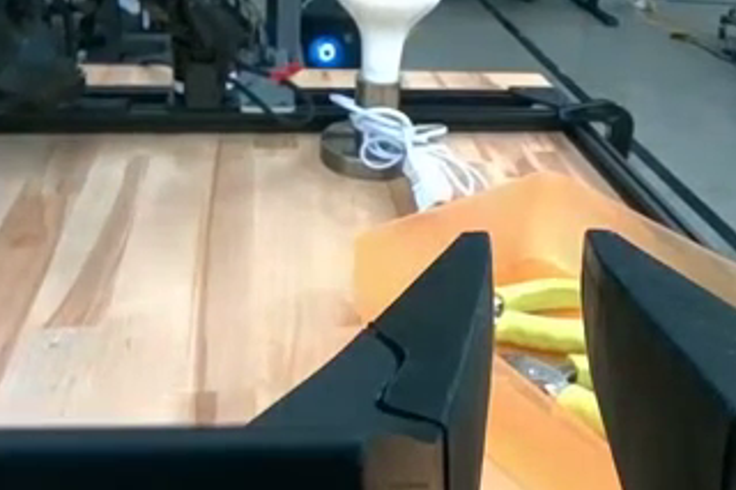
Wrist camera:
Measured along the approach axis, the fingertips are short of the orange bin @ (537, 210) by 40 centimetres.
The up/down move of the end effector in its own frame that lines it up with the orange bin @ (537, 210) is 18 centimetres down.
